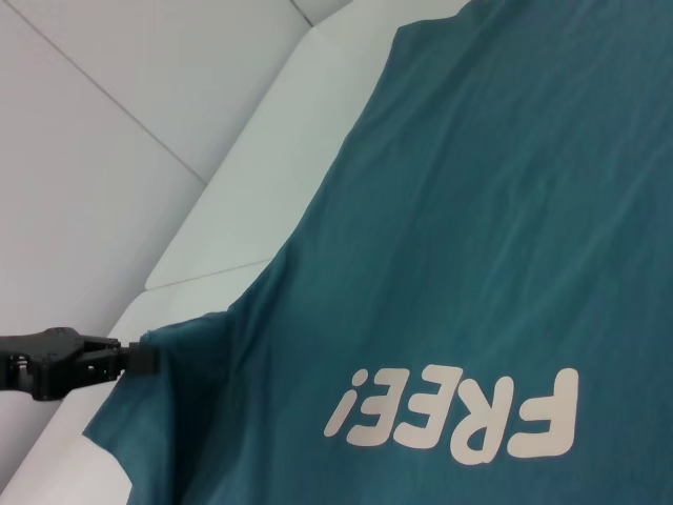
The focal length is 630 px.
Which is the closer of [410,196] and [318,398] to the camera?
[318,398]

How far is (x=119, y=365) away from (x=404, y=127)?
34.9 cm

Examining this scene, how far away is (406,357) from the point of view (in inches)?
16.43

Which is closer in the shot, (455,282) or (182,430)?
(455,282)

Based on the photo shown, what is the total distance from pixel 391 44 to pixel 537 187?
0.464 m

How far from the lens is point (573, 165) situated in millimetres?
427

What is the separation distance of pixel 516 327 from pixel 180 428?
11.20 inches

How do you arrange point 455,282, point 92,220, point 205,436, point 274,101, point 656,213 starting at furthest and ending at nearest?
point 274,101 > point 92,220 > point 205,436 > point 455,282 > point 656,213

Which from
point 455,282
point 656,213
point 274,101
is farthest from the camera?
point 274,101

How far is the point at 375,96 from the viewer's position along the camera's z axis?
2.425 feet

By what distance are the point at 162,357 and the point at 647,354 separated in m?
0.350

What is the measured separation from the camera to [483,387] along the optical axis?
0.357 metres

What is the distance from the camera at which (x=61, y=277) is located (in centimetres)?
85.7

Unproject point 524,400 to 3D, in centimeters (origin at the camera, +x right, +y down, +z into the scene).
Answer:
(9.5, 7.5, 33.3)

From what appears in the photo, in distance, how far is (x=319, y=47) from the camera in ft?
3.485

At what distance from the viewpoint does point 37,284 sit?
2.737ft

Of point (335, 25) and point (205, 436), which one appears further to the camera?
point (335, 25)

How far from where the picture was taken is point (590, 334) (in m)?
0.332

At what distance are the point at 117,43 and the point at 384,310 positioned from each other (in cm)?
68.2

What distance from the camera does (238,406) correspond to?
505 millimetres

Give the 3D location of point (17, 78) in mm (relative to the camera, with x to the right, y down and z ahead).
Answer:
(-420, -230, 832)

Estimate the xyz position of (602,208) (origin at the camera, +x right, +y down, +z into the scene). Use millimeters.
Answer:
(155, -28, 383)

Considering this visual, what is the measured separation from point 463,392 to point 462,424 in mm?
20
